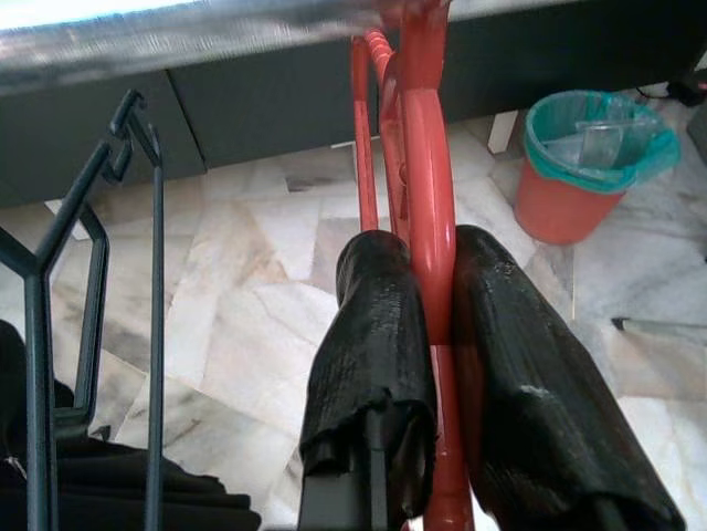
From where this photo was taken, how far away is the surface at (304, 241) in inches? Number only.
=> 41.8
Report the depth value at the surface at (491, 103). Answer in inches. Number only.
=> 38.0
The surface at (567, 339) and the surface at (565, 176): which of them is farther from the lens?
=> surface at (565, 176)
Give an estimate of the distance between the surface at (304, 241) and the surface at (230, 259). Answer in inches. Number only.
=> 7.0
